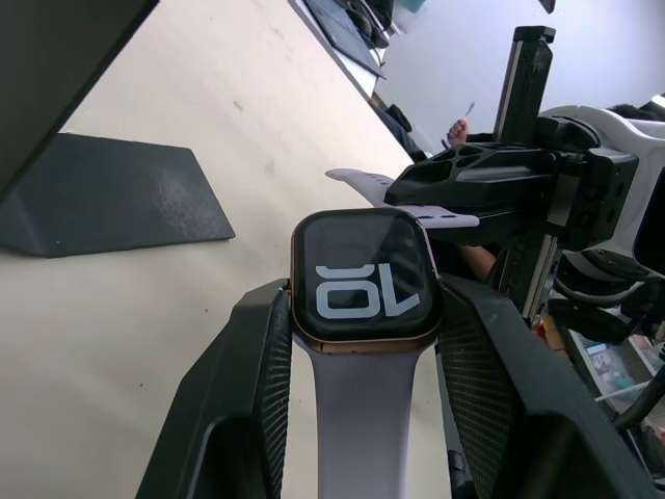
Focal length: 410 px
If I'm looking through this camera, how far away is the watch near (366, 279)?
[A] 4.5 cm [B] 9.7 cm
B
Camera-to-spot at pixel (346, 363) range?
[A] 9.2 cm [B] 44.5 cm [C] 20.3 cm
A
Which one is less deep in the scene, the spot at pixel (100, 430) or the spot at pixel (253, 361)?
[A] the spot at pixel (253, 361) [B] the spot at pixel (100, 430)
A
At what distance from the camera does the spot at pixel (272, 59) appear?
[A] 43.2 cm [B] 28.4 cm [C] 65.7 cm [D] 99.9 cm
A
